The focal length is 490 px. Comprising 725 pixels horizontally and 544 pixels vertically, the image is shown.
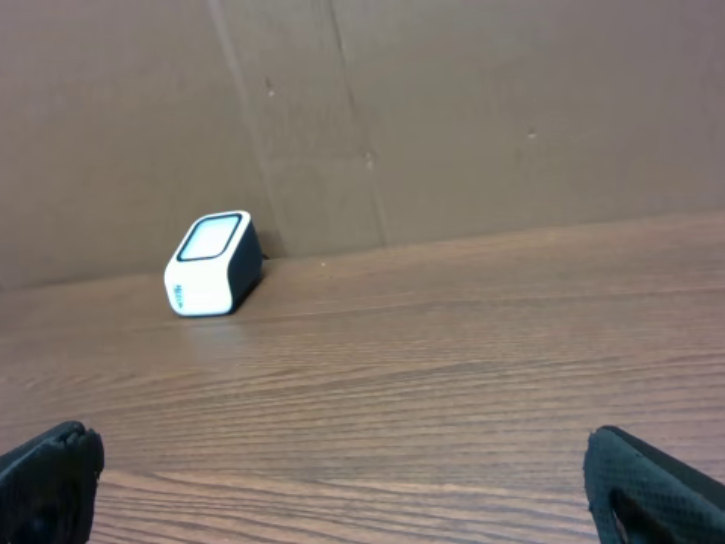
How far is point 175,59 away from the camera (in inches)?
23.98

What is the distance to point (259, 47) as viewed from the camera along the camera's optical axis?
1.892 ft

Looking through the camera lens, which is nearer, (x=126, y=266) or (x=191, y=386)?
(x=191, y=386)

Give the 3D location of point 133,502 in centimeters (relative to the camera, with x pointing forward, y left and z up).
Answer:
(34.7, 16.4, -16.6)

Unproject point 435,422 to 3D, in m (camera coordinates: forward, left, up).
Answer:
(0.351, -0.052, -0.107)

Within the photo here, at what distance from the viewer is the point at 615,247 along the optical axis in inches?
20.41

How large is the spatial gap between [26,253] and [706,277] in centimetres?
99.0

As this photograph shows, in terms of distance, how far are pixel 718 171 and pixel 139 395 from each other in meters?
0.641

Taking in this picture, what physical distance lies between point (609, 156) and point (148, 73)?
0.573 m

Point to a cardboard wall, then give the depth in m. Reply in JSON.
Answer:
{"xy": [479, 105], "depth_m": 0.551}

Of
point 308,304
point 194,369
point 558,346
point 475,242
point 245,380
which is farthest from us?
point 475,242

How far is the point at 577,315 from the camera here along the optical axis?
428 millimetres

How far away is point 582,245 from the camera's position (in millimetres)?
539

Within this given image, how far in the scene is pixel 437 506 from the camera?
0.291 m

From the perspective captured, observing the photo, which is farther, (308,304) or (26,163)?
(26,163)

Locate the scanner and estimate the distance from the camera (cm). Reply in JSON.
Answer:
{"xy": [209, 263], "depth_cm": 56.8}

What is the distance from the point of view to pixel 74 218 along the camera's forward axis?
30.78 inches

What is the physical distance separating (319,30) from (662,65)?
0.362 m

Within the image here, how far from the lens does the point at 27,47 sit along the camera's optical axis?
2.148 feet
